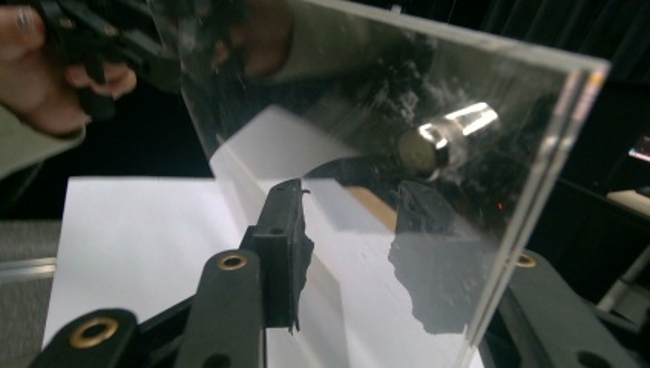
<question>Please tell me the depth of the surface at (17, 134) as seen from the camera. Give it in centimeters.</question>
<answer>30.2 cm</answer>
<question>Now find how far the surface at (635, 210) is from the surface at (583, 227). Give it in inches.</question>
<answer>27.8 in</answer>
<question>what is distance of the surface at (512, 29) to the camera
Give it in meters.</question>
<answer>1.753 m</answer>
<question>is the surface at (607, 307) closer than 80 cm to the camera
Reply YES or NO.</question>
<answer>NO</answer>
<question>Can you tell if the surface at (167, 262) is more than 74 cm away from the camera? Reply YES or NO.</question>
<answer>NO</answer>
